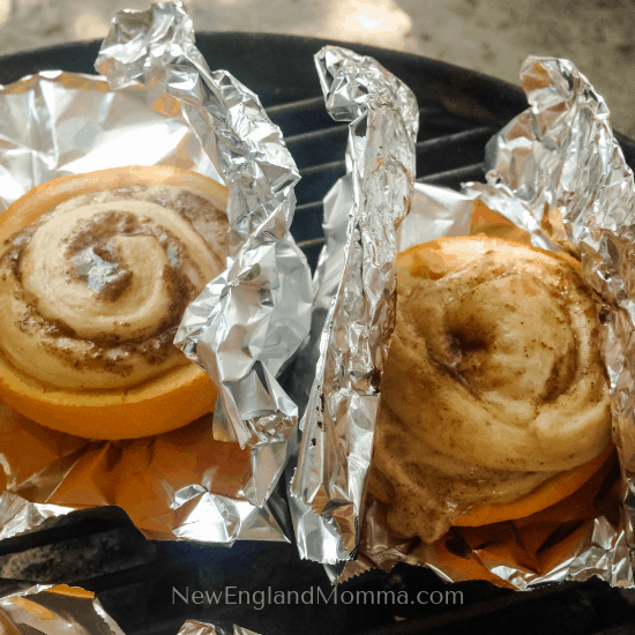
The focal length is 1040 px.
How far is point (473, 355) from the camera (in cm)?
28.2
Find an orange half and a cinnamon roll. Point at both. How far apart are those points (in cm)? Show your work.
Orange half: pixel (439, 268), depth ≈ 29.9 cm
Cinnamon roll: pixel (487, 386), depth ≈ 27.9 cm
Difference in the image plane ≈ 3.4 cm
Depth difference = 29.9 − 27.9 = 2.0 cm
Distance = √(difference in the image plane² + depth difference²) = √(3.4² + 2.0²) = 3.9 cm
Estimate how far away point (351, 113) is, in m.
0.30
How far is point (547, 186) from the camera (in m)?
0.34
